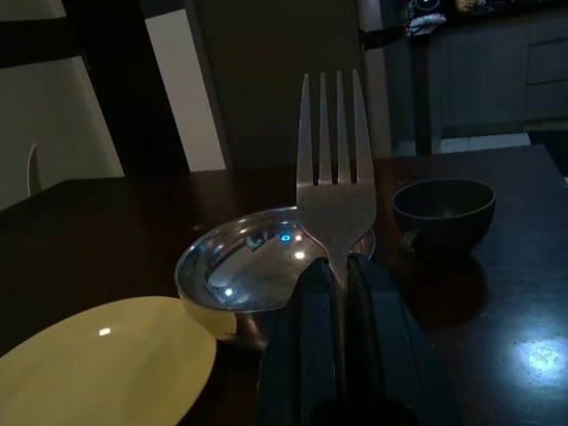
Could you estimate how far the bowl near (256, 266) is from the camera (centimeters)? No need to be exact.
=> 37 centimeters
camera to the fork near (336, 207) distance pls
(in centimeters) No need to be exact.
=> 12 centimeters
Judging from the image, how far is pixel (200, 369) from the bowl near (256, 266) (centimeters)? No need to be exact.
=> 10 centimeters
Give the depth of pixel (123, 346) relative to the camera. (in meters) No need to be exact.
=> 0.37 meters
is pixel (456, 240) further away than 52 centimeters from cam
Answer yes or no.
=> no
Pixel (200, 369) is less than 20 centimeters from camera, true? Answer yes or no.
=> no
